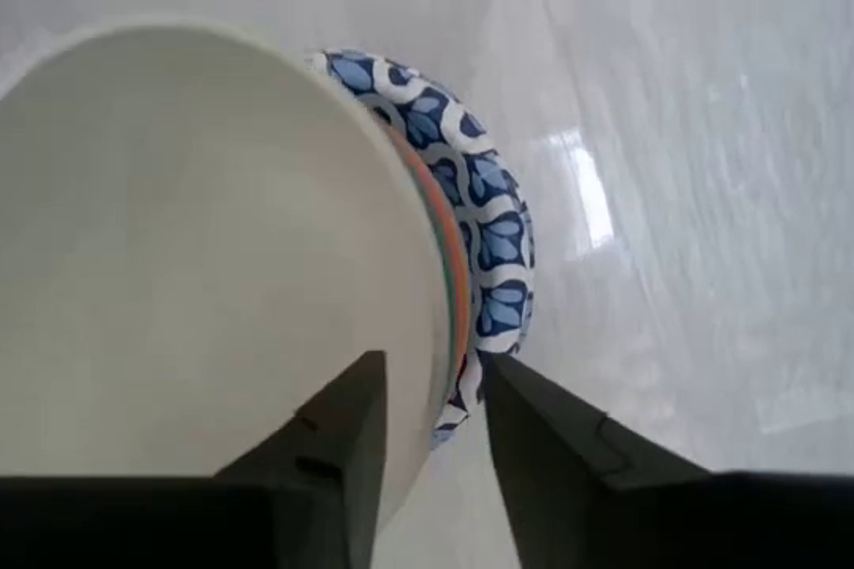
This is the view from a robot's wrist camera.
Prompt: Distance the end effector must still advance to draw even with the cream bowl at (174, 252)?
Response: 0.088 meters.

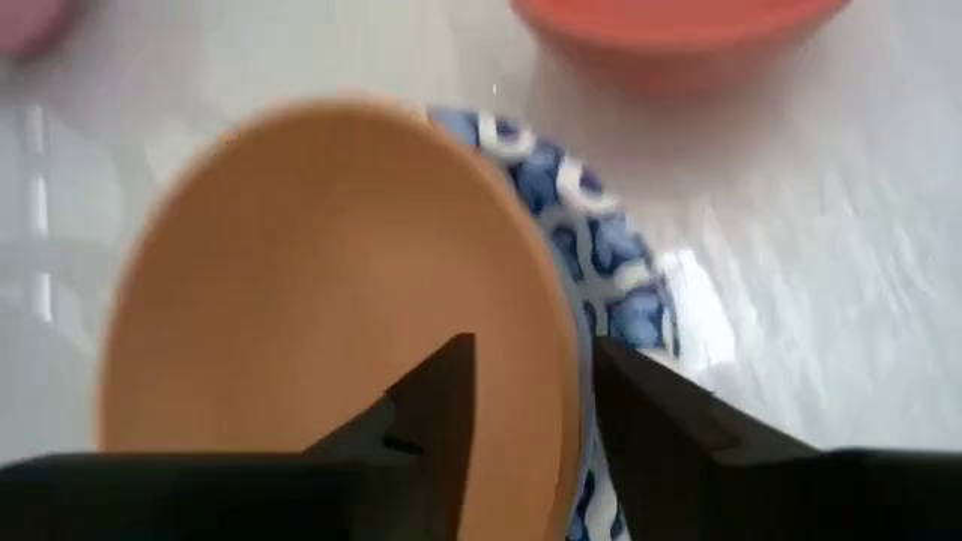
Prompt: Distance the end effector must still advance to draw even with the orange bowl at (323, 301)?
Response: 0.066 meters.

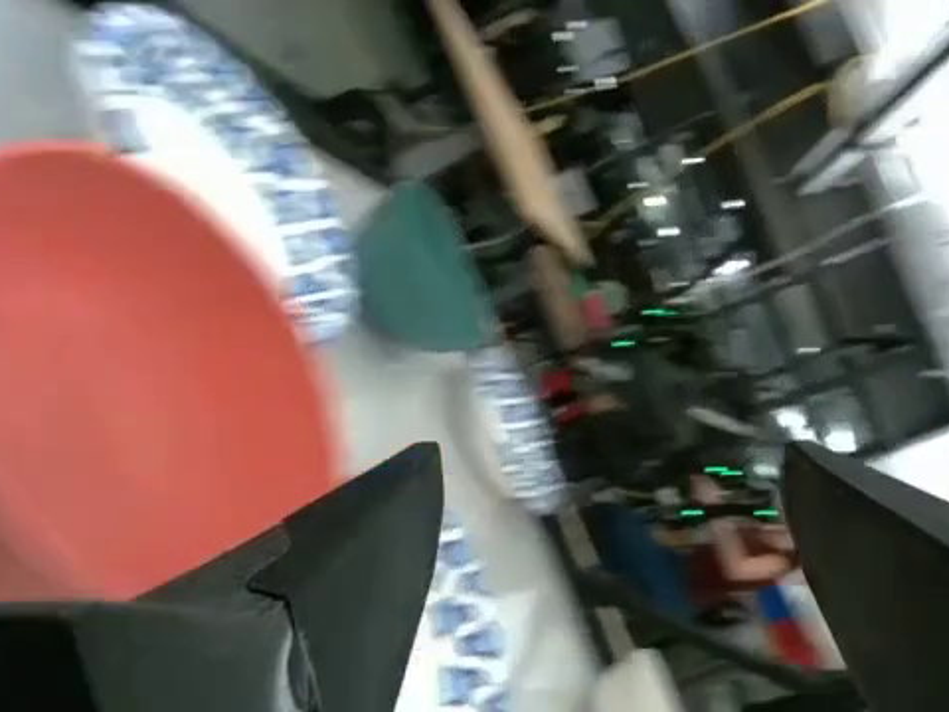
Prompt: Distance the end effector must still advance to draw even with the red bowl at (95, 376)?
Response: 0.118 meters.

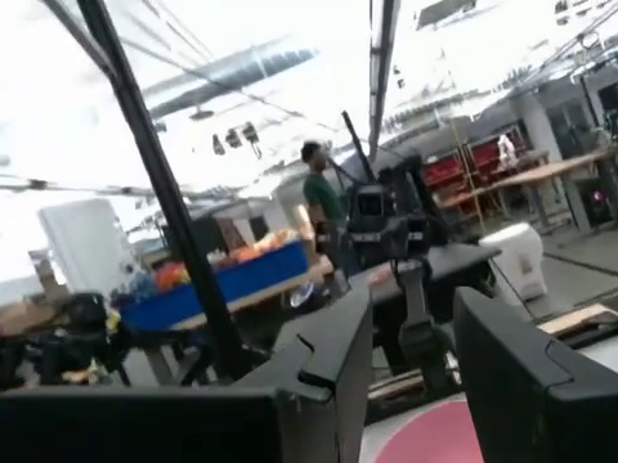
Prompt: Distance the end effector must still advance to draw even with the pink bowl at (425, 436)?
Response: 0.252 meters.

